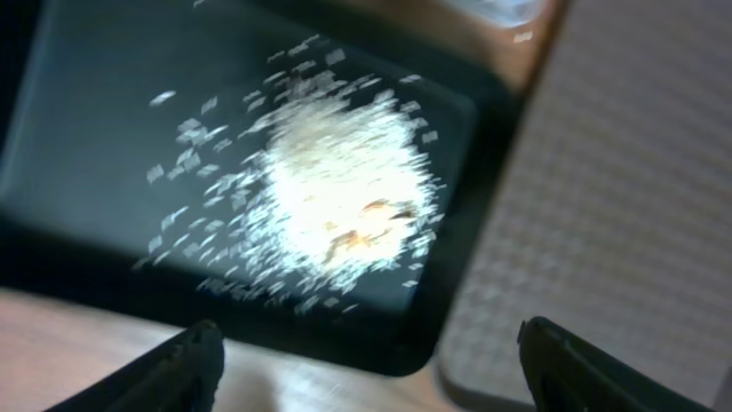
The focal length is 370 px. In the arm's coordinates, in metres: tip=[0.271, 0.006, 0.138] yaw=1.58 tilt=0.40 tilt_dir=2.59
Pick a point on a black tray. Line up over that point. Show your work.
Black tray: at (120, 50)
Going straight down, the gripper lands at: (317, 232)
Gap right in the image ≈ -0.106 m
Gap up in the image ≈ 0.103 m
Image right, in the arm's axes = (cos(yaw), sin(yaw)) = (cos(1.58), sin(1.58)) = (-0.009, 1.000)
Image up, in the arm's axes = (-sin(yaw), cos(yaw)) = (-1.000, -0.009)
Move = gap right × image right + gap up × image up = -0.106 × (-0.009, 1.000) + 0.103 × (-1.000, -0.009) = (-0.102, -0.107) m
New position = tip + move = (0.271, 0.006) + (-0.102, -0.107) = (0.169, -0.101) m
Distance to move = √((-0.102)² + (-0.107)²) = 0.148 m
Lined up to begin with (within 0.02 m)? 0.148 ≥ 0.02, so no
